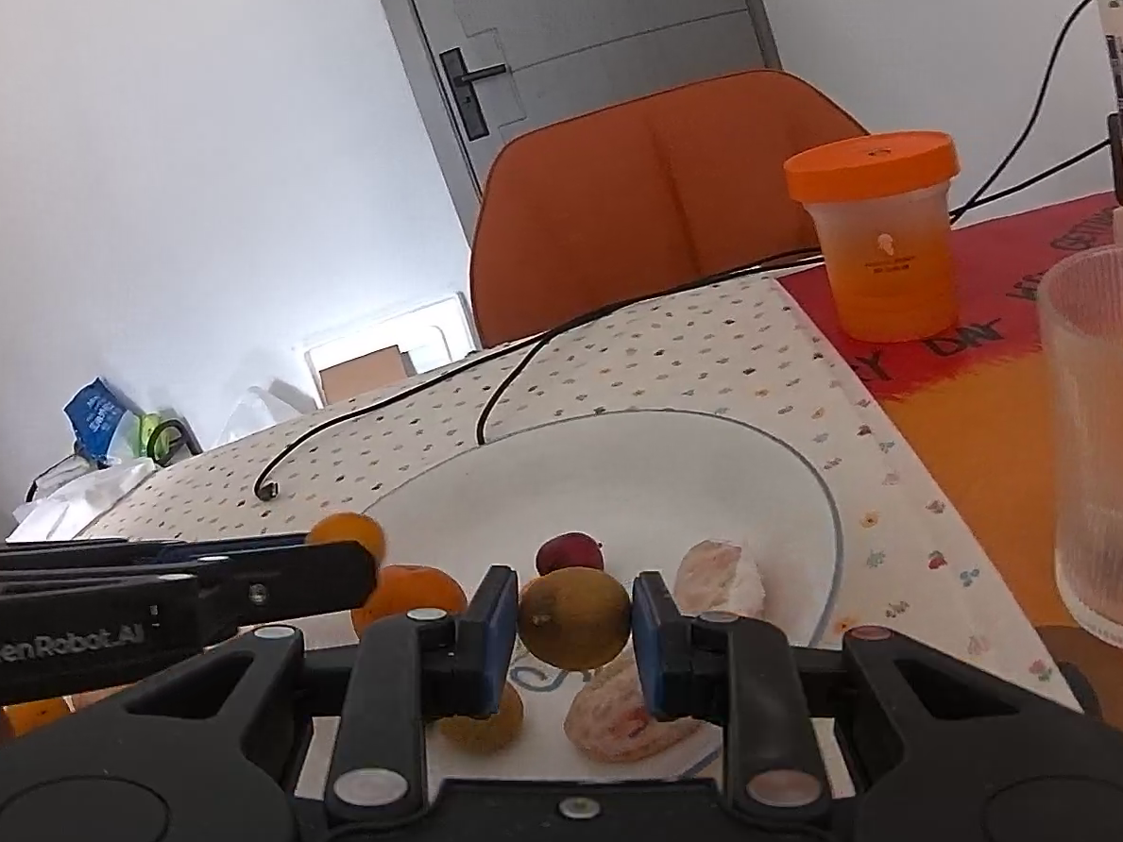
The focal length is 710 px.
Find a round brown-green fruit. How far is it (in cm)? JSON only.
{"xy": [572, 613], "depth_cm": 12.8}
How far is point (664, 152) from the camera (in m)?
0.76
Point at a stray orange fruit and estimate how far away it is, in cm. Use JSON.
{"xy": [405, 587], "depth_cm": 23.5}
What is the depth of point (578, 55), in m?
1.56
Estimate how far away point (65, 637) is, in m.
0.09
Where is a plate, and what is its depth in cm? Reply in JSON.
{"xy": [652, 485], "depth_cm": 28.3}
